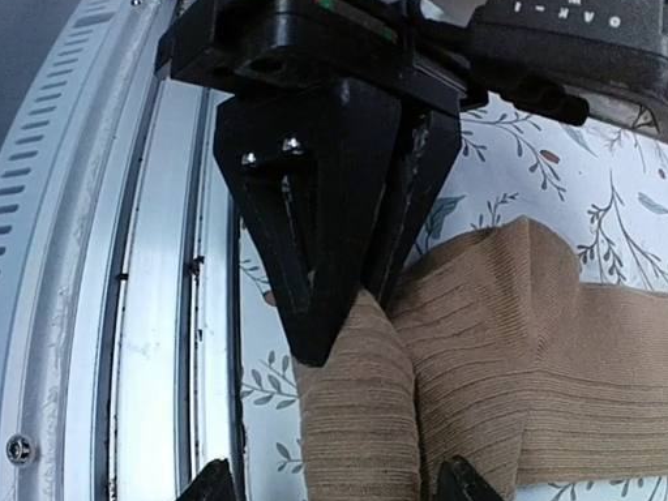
- the point at (518,467) distance from lens (cm): 12.4
- farther from camera (the point at (279,283) vs the point at (522,7)): point at (279,283)
- line length the point at (279,283) to the point at (518,467) (cm): 9.7
- the point at (324,153) depth estimate (cm): 10.6
